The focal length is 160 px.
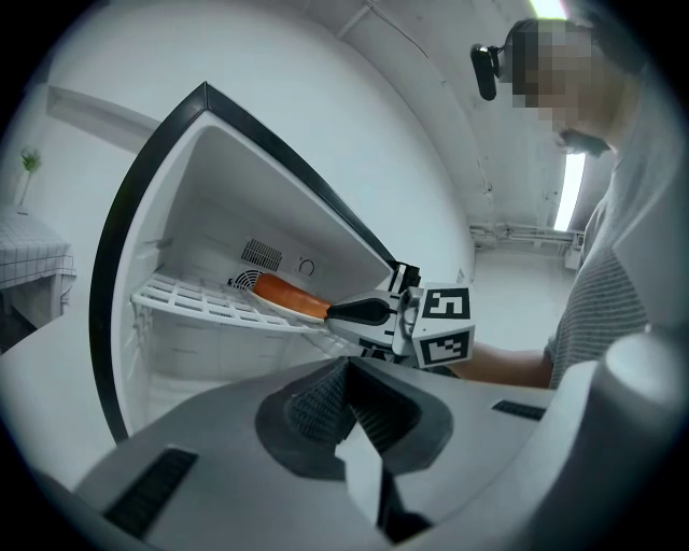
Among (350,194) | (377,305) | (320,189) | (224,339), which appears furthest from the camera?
(350,194)

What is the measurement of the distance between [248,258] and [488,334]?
424.9cm

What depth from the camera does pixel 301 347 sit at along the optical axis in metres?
0.437

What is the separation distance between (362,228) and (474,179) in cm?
302.4

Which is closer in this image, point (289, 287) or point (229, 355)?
point (289, 287)

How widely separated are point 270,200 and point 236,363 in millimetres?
386

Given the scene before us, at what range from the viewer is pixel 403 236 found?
135.4cm

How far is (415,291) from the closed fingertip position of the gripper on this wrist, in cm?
12.8

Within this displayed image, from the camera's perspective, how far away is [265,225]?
322 millimetres

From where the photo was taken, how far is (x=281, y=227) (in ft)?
1.024

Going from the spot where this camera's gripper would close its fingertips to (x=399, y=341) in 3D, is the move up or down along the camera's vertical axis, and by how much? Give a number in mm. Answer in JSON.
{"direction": "down", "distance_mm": 25}

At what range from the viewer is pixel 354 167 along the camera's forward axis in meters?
0.949

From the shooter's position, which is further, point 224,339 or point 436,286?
point 224,339

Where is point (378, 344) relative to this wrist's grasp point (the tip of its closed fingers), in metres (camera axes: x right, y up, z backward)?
(0.034, -0.033, -0.084)

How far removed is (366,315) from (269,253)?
0.257 meters

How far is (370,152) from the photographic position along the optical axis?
1.012m

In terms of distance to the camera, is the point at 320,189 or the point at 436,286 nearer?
the point at 320,189

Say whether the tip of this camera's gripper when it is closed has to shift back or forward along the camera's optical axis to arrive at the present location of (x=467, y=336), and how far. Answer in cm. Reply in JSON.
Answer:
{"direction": "forward", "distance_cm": 2.6}

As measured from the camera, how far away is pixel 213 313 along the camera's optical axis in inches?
5.52

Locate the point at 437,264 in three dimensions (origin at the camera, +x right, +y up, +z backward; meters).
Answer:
(1.186, 0.165, -1.919)

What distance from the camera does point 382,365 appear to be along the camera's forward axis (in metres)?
0.097

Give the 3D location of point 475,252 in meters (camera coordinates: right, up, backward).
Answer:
(3.451, 0.656, -3.619)

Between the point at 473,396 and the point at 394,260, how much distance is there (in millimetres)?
307

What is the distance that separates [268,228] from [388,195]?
1116 mm

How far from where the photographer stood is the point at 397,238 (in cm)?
130.6

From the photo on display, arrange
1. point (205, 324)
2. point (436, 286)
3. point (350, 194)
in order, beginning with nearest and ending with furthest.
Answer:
point (436, 286), point (205, 324), point (350, 194)

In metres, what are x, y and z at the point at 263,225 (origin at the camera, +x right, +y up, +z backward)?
(-0.176, 0.111, -0.320)
